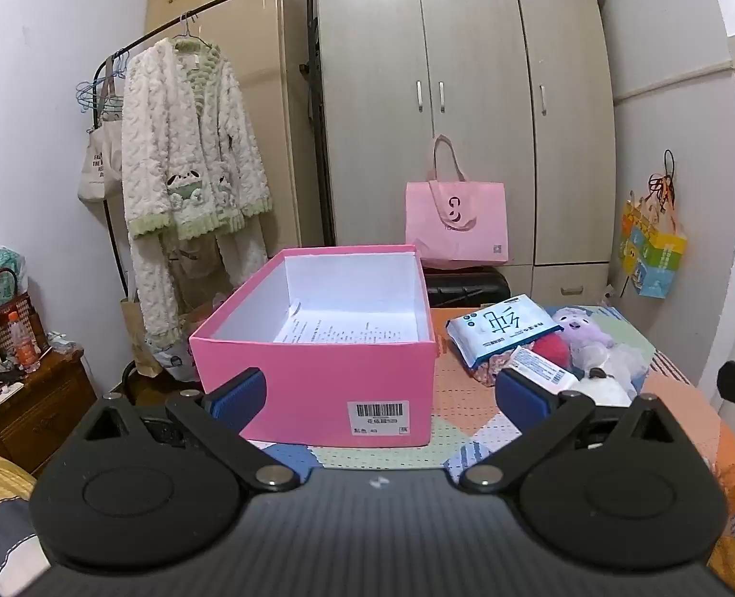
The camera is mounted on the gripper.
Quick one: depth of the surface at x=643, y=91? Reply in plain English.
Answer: About 75.3 centimetres from the camera.
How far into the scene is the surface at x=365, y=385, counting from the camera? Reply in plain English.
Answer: It's about 27.5 centimetres away.
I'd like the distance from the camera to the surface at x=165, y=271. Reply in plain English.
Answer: The depth is 92.4 centimetres.
